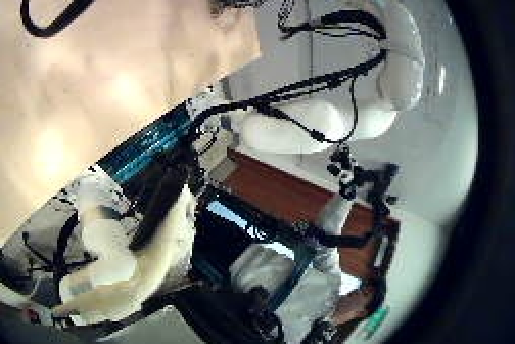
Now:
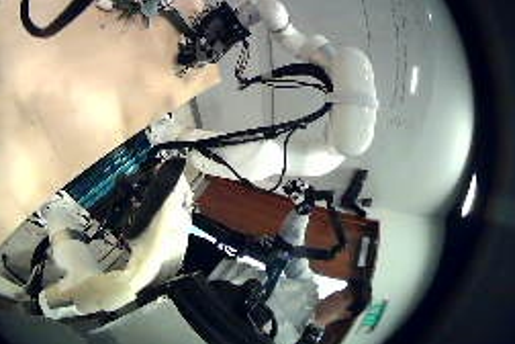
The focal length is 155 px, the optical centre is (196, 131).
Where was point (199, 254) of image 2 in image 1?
[226, 239]
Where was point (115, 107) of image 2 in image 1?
[156, 74]
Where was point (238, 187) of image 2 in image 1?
[268, 171]
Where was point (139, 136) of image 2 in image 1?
[179, 108]
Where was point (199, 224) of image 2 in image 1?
[230, 205]
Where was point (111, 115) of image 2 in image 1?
[152, 83]
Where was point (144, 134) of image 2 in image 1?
[184, 106]
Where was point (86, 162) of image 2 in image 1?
[121, 136]
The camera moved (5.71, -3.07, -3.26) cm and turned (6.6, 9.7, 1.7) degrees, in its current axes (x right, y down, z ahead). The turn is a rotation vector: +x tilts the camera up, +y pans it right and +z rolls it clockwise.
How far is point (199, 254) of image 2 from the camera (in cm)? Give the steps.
In image 1: (226, 239)
Lens distortion: too large to triangulate
Depth by eye: about 64.9 cm
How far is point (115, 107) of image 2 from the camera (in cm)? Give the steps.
In image 1: (156, 74)
Lens distortion: too large to triangulate
Depth by eye: about 39.9 cm
